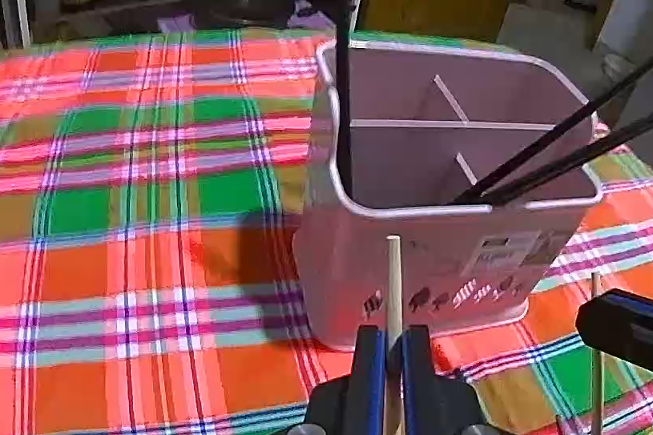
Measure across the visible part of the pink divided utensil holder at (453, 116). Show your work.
True size ≈ 16.9 cm
Edge pixels: (436, 333), (463, 50)
Size in the image = √((463 - 436)² + (333 - 50)²) = 284 px
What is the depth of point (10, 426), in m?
0.179
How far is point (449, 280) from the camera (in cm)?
26.3
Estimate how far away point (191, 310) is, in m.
0.264
